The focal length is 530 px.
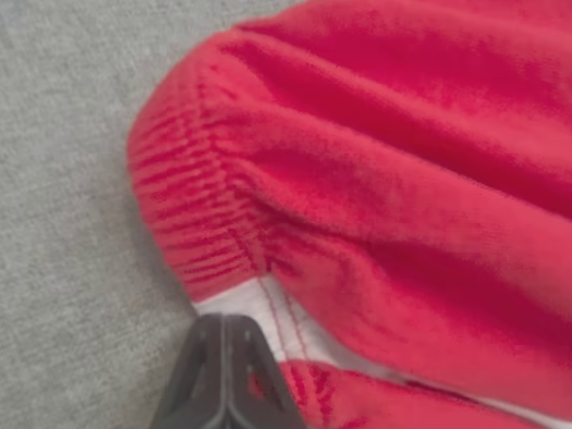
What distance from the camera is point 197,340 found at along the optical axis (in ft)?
0.299

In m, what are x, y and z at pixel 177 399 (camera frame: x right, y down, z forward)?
(-0.017, 0.029, 0.079)

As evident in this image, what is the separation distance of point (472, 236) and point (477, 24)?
1.62 inches

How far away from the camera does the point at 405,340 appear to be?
103 mm

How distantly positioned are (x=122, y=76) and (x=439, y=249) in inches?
3.17

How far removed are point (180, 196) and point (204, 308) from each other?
0.022 metres

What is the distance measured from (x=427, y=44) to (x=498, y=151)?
2.5 centimetres

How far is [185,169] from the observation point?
9.9cm

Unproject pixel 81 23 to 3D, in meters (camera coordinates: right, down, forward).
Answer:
(-0.049, -0.045, 0.130)

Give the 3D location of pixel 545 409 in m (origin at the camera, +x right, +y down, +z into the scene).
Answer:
(0.056, 0.043, 0.116)

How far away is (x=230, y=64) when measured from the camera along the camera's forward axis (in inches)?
4.12

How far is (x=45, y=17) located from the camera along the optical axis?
127mm

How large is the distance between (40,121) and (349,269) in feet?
0.234

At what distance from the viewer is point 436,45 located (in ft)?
0.360

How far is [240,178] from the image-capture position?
0.329ft

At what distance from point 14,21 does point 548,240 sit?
122mm

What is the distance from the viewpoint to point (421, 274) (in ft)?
0.343

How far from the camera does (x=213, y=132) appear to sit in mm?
100
